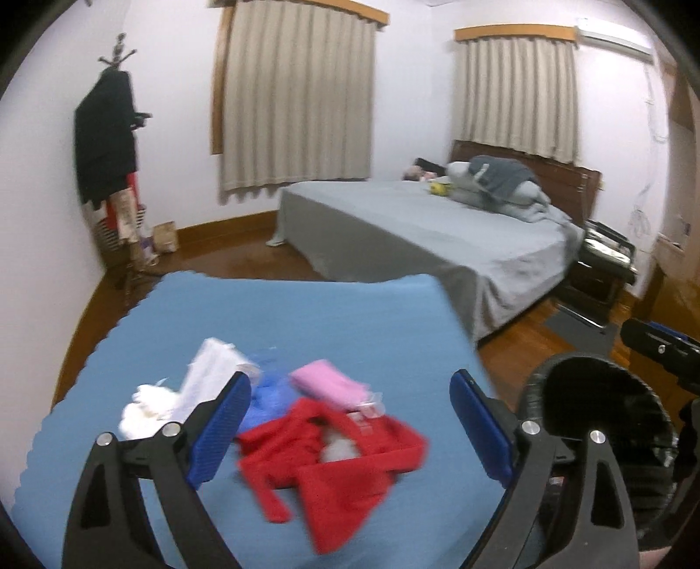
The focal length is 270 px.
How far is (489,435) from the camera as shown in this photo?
0.069 metres

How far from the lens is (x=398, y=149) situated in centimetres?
279.1

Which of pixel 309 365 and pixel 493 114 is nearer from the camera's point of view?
pixel 309 365

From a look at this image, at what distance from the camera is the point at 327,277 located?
1600 millimetres

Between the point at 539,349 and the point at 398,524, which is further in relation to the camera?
the point at 539,349

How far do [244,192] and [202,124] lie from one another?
2.566 feet

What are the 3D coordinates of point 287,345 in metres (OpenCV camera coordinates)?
(-0.084, 0.063, 0.350)

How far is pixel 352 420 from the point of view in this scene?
0.209 m

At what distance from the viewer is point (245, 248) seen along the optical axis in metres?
2.015

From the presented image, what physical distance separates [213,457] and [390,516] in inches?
7.13

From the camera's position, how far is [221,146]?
1.847 meters

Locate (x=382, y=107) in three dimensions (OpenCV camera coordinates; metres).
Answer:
(0.354, -2.097, 2.391)

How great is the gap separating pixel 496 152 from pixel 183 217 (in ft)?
10.244

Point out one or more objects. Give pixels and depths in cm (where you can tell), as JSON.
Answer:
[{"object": "white box", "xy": [210, 376], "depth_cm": 20.5}, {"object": "torn red wrapper", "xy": [335, 490], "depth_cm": 16.8}, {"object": "pink packet", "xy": [323, 383], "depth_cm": 27.1}, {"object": "coat rack", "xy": [114, 145]}, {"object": "blue-covered table", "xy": [306, 315], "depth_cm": 41.0}, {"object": "dark nightstand", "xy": [603, 262]}]

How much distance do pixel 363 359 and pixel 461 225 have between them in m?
1.015

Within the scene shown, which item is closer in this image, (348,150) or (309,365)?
(309,365)

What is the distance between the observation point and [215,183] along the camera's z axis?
1994 millimetres

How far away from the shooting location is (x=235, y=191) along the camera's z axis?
213.4 centimetres
